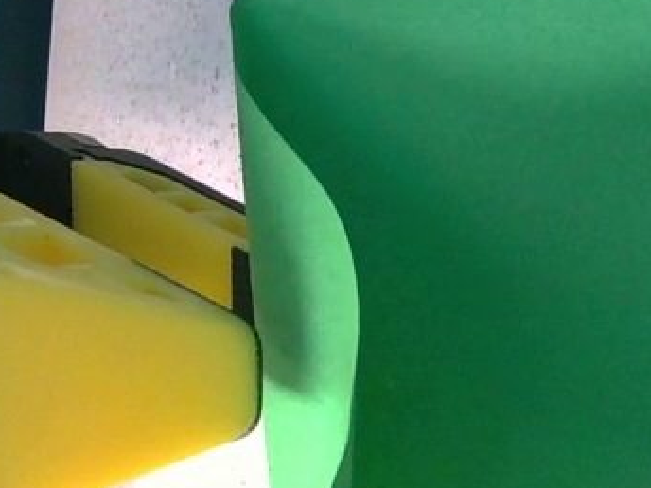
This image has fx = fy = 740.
Say the depth of pixel (642, 82). Round it. Tell me briefly.
=> Pixel (642, 82) lies at roughly 5 inches from the camera.
Estimate how far from the lens pixel (55, 27) is. Round it. Tell me briefly.
=> The estimated depth of pixel (55, 27) from the camera is 25 inches.
How far away does pixel (180, 413) sit from the point where this was shot? Round it. Tell me briefly.
=> From the lens, pixel (180, 413) is about 4 inches away.
how far between pixel (642, 82) and pixel (309, 424)
Round it. Tell me briefly.
=> A string stretched from pixel (642, 82) to pixel (309, 424) would measure 3 inches.
